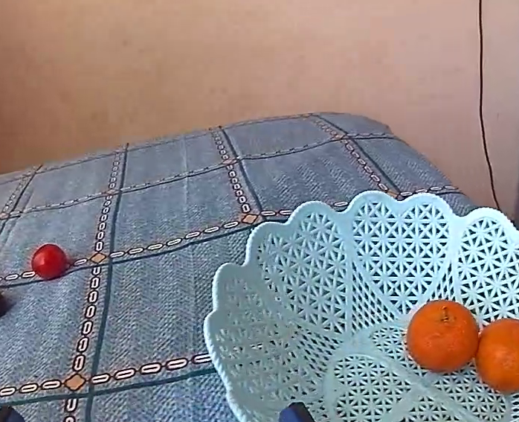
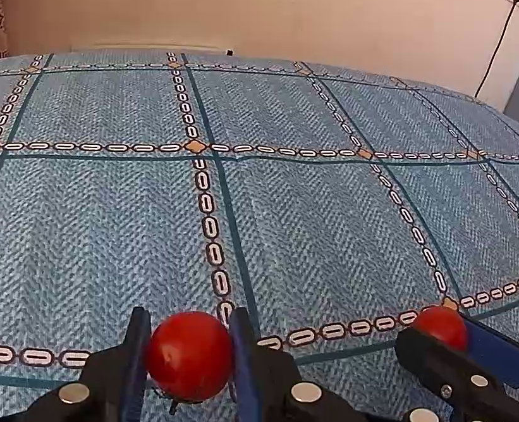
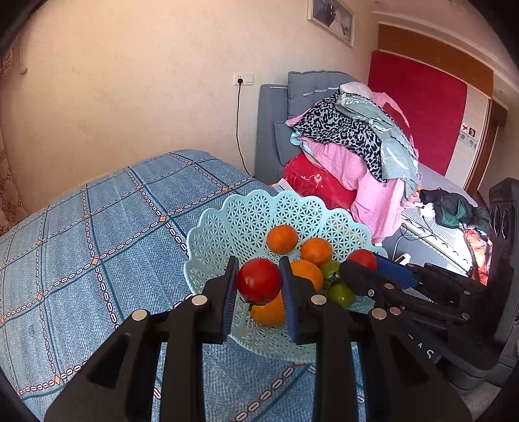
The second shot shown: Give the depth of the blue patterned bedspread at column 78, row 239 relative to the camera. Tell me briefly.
Depth: 16.6 centimetres.
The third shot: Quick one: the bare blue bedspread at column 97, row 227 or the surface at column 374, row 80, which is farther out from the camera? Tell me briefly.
My answer is the surface at column 374, row 80.
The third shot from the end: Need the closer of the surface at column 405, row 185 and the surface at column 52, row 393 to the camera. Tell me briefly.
The surface at column 52, row 393 is closest.
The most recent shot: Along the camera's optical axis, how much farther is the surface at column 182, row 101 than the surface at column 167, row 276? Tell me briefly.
Looks like 76.9 centimetres.
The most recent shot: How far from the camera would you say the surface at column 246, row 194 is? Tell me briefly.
That's 35.3 centimetres.
